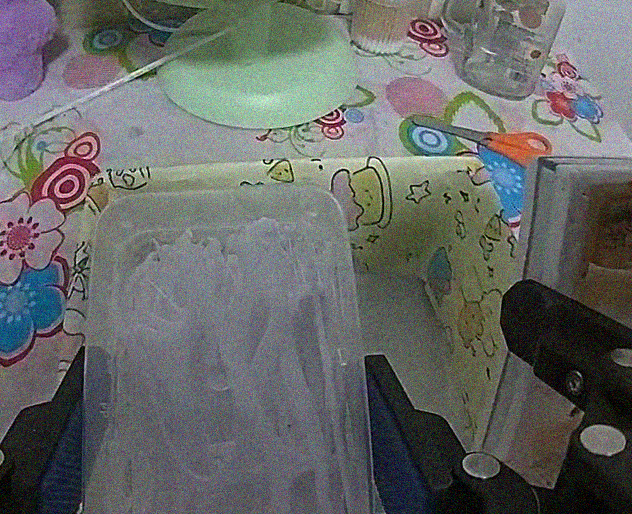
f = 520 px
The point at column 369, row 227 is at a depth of 11 inches.
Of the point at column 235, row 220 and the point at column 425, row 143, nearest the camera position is the point at column 235, row 220.
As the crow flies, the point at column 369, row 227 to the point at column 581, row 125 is 12 inches.
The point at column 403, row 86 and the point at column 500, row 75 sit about 4 inches from each other.
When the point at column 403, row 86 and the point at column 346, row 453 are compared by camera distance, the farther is the point at column 403, row 86.
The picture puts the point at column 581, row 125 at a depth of 17 inches.
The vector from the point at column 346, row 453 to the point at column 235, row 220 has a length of 2 inches.
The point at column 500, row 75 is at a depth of 17 inches.
